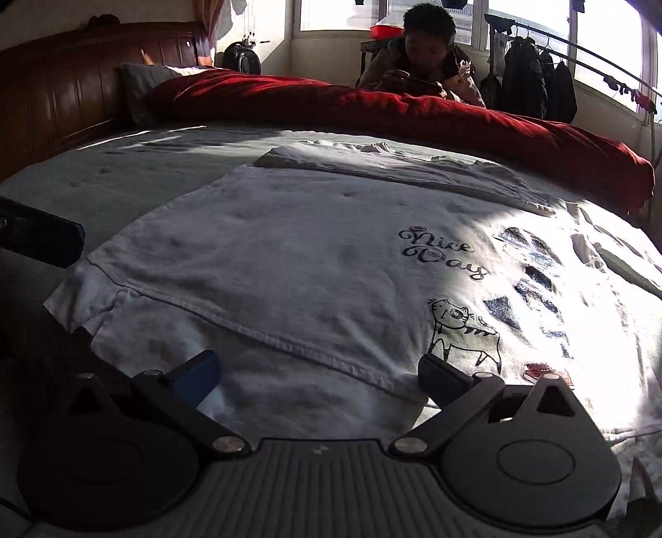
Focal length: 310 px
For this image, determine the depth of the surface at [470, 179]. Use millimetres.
386 millimetres.
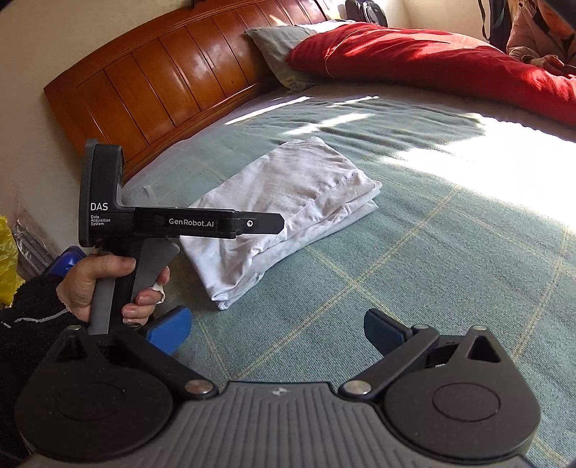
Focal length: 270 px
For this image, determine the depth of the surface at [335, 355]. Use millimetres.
200 millimetres.
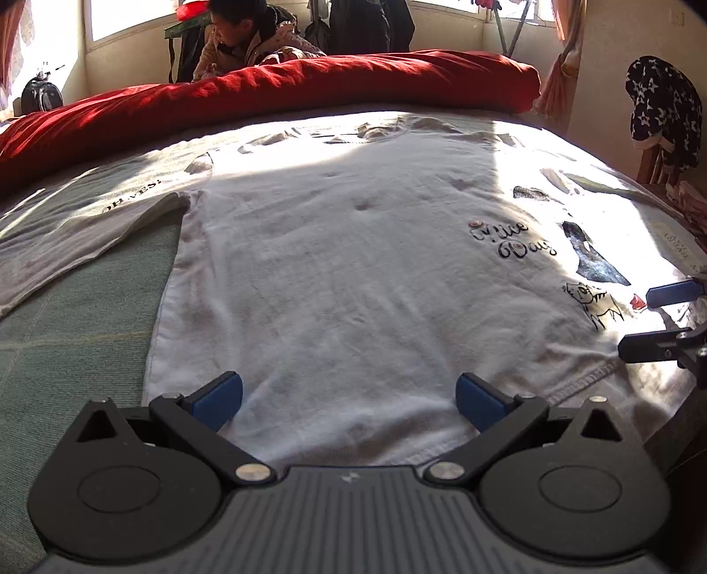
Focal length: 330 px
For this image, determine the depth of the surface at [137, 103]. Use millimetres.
505 millimetres.
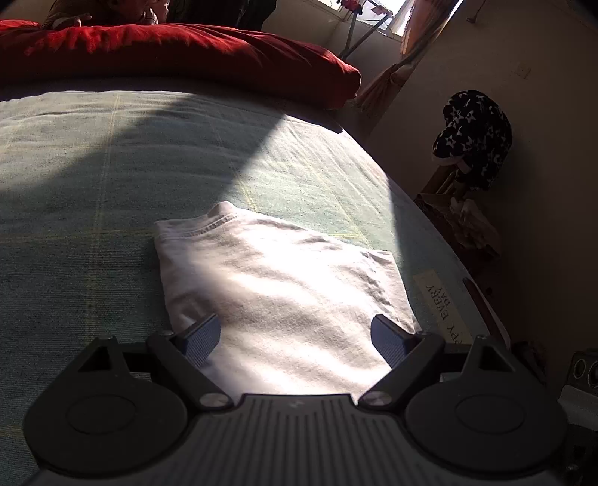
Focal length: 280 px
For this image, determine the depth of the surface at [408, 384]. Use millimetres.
65 millimetres.
